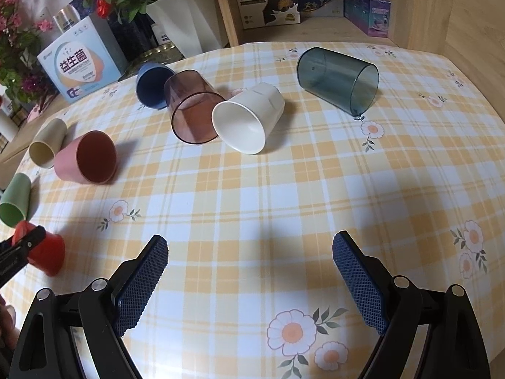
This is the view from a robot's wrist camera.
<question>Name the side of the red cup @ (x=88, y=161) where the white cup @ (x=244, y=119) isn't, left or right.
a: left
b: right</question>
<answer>a</answer>
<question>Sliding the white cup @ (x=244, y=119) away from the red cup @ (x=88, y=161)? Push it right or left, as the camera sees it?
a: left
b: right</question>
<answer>b</answer>
